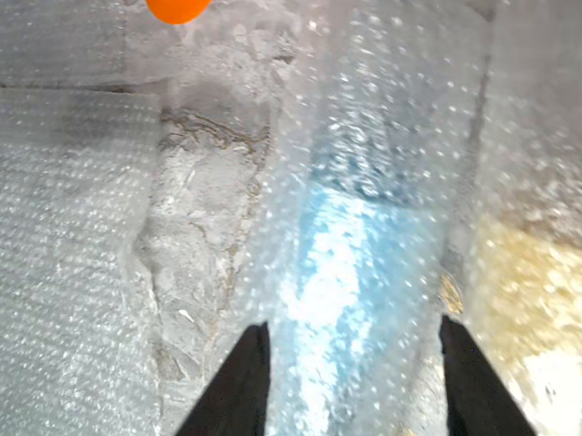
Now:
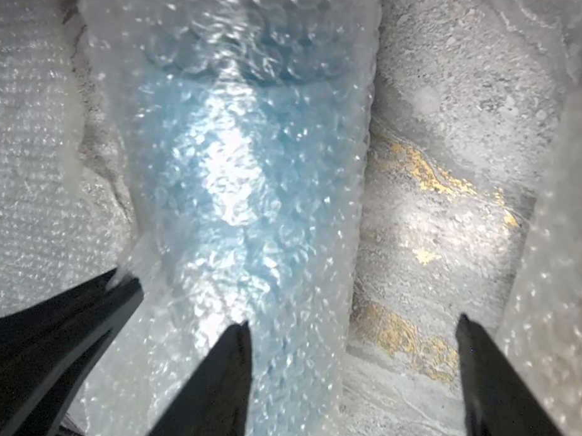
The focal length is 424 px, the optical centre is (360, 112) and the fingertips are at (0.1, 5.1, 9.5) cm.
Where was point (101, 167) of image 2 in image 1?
[146, 258]
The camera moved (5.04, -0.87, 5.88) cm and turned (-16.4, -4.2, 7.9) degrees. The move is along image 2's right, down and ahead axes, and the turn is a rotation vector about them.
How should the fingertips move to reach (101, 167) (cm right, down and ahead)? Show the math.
Same point in image 1: (146, 258)
Lens distortion: small
Without the rotation = (146, 258) rotated by (16.4, 4.2, -7.9) degrees = (207, 152)
Shift in x = 207 - 101 = 106 px
Pixels from centre = 207 - 360 = -153 px
Depth = (focal length * move right - pixels from centre * move ahead) / shift = (424 * 5.04 - (-153) * 5.88) / 106 = (2136.96 - (-899.64)) / 106 = 3036.6 / 106 = 28.6 cm
Right of the camera: about -17.4 cm
Down from the camera: about 3.5 cm
From the fingertips = (right, down, depth) - fingertips = (-17.4, 3.5, 28.6) - (0.1, 5.1, 9.5) = (-17.5, -1.6, 19.1) cm
Between the fingers? no
